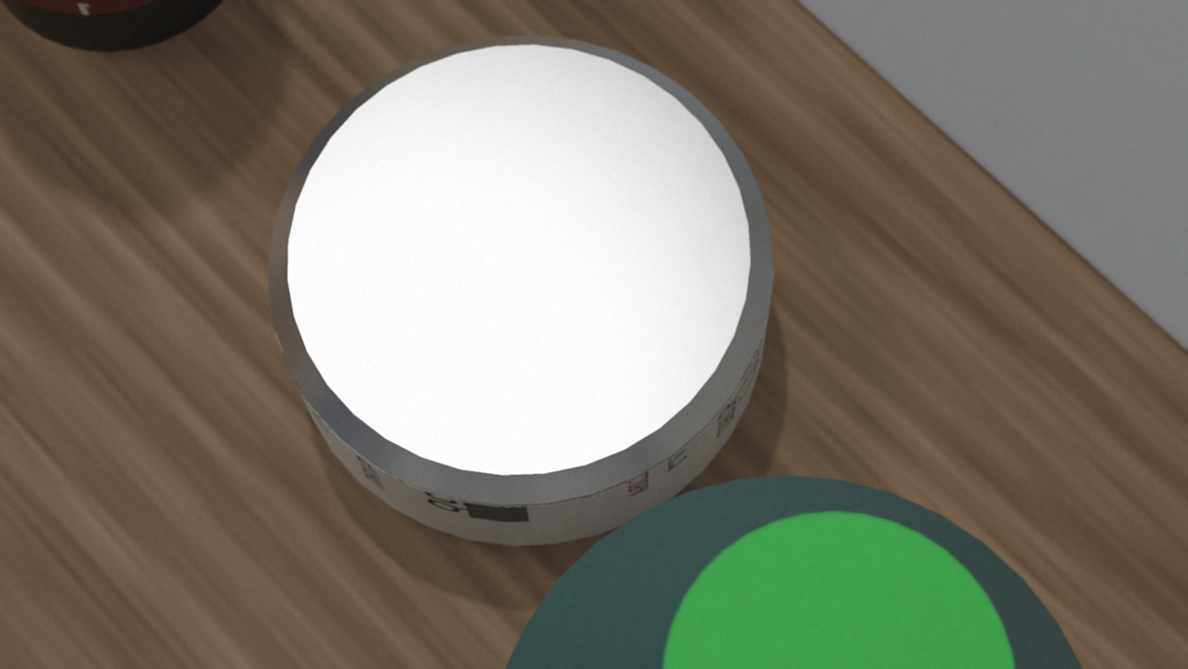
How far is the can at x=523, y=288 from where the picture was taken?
35.1 centimeters
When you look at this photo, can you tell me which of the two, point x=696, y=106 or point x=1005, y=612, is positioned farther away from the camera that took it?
point x=696, y=106
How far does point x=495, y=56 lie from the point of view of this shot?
36.6 centimeters
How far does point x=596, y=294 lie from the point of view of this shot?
35.0 centimeters
